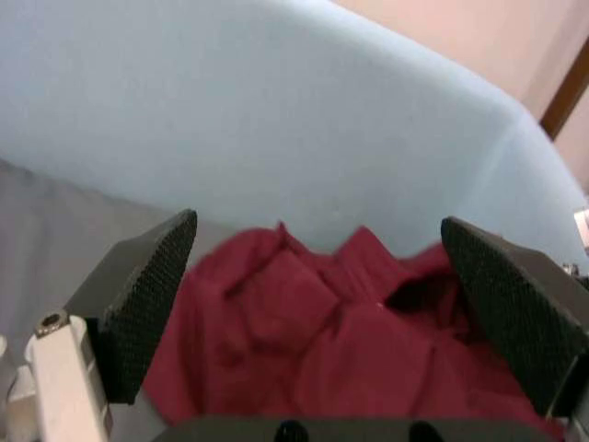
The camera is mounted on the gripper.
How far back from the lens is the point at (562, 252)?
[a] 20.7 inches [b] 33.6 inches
[a]
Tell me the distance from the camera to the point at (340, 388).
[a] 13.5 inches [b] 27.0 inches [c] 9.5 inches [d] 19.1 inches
[a]
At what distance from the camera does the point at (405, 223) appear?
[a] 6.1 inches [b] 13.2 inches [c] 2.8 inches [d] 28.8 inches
[d]
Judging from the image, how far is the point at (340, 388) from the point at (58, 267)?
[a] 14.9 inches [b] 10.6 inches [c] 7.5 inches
[a]
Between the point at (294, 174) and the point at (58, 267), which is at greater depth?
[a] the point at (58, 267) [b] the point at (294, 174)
[b]
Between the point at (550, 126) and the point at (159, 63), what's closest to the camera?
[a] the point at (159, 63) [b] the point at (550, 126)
[a]
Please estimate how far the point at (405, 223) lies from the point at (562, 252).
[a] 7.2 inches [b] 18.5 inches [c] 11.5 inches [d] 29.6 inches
[c]
